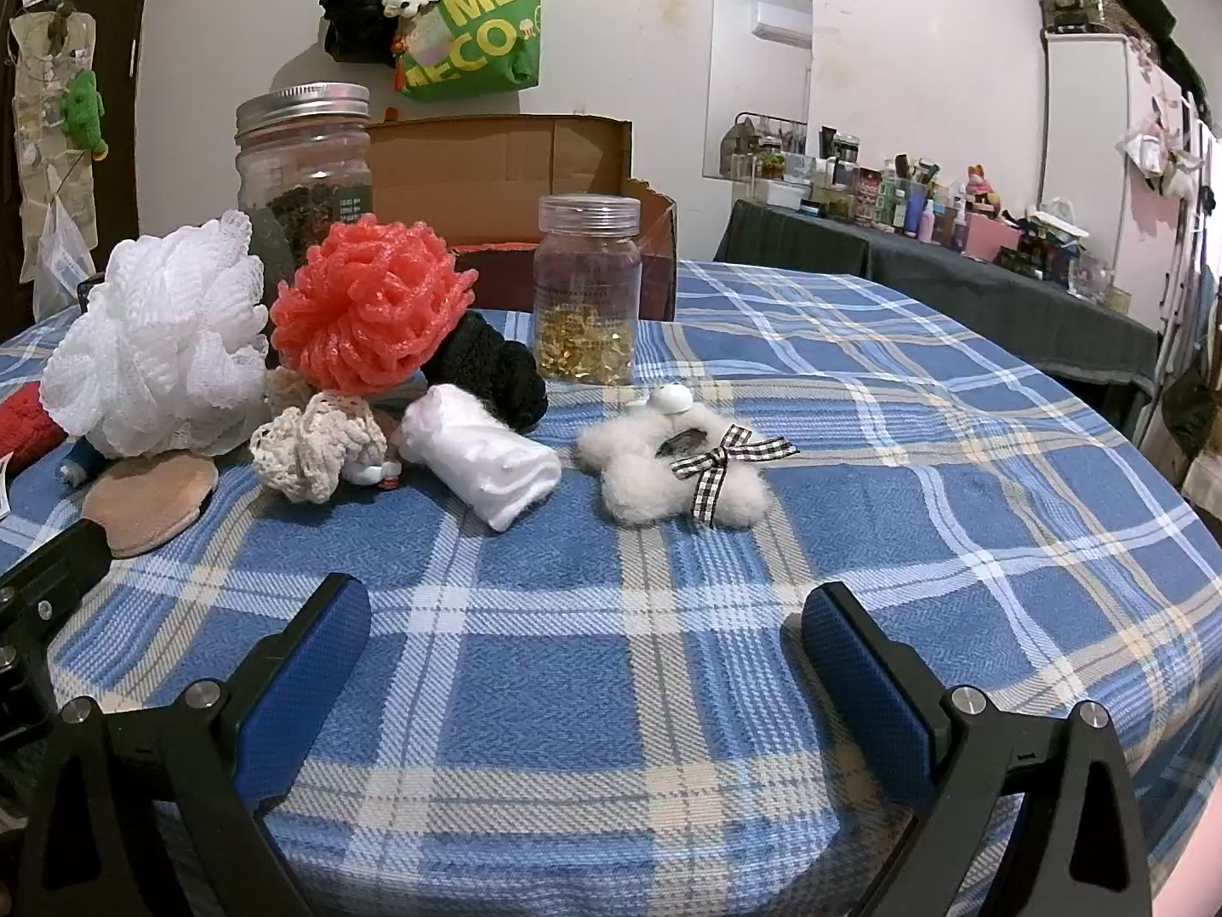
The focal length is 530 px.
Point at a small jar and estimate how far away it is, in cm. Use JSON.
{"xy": [585, 266], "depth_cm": 19.0}
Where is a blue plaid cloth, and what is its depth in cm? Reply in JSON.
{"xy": [580, 770], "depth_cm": 7.5}
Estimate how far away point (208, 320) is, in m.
0.125
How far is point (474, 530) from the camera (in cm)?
13.4
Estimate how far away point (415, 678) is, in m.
0.091
